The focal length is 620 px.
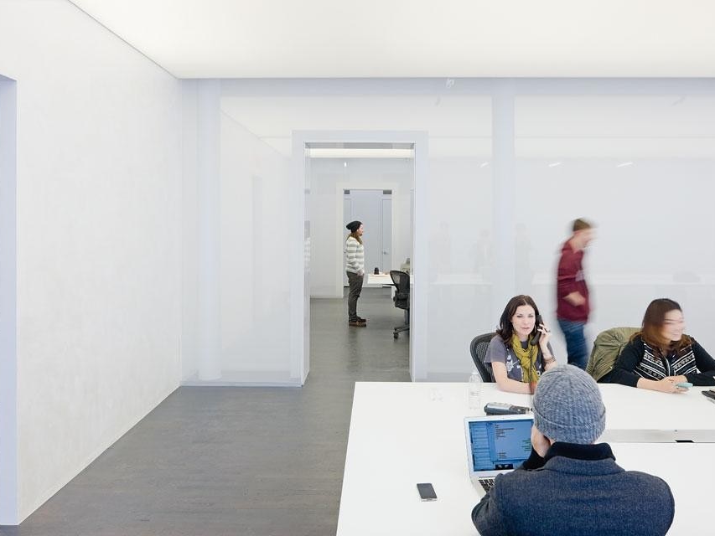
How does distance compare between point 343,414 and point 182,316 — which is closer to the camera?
point 343,414

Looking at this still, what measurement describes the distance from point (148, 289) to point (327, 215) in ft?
28.9

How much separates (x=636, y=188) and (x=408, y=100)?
254cm

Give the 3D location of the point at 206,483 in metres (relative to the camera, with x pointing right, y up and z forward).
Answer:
(-0.96, -1.38, 3.96)

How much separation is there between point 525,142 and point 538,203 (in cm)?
64

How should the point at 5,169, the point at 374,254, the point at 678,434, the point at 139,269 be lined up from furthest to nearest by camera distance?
the point at 374,254, the point at 139,269, the point at 5,169, the point at 678,434

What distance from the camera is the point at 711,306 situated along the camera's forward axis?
640 cm

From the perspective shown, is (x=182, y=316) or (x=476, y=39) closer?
(x=476, y=39)

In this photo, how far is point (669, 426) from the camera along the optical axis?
9.52 feet

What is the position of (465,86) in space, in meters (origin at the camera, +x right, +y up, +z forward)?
(1.12, 1.89, 6.40)

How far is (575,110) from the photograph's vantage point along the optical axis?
639cm

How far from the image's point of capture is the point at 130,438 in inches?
190

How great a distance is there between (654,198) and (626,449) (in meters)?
4.49

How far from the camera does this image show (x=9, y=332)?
11.3ft

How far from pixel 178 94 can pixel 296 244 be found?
1.92 m

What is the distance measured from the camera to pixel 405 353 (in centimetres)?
813

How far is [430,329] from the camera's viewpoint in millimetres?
6560

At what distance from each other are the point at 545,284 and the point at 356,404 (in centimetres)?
377

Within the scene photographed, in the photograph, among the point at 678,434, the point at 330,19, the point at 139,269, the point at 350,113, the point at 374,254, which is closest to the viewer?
the point at 678,434

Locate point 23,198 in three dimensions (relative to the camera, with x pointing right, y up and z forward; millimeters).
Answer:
(-1857, 390, 3479)

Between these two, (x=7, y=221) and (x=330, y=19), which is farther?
(x=330, y=19)

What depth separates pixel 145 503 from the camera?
3.67 m

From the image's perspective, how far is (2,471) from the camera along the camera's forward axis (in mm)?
3471
